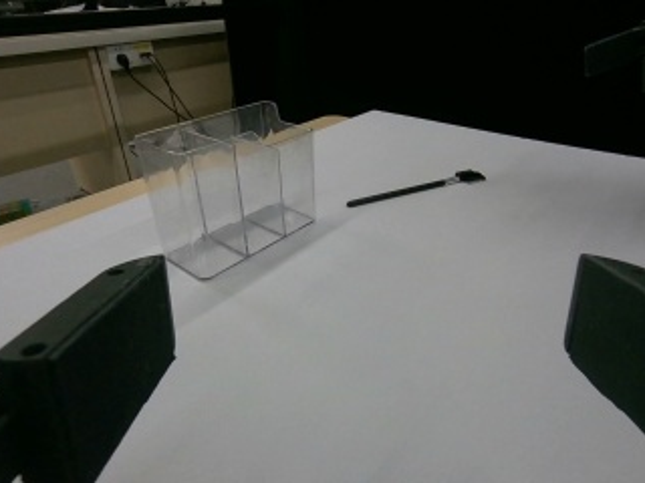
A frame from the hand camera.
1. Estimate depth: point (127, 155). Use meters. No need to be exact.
Looking through the camera, point (127, 155) is about 1.69 m away.
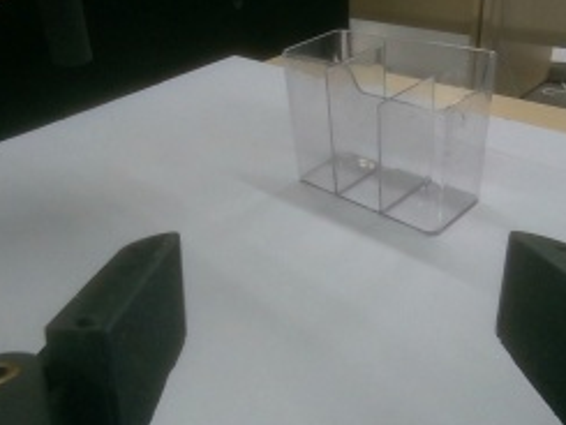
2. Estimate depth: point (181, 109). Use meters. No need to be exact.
Looking through the camera, point (181, 109) is about 0.55 m away.
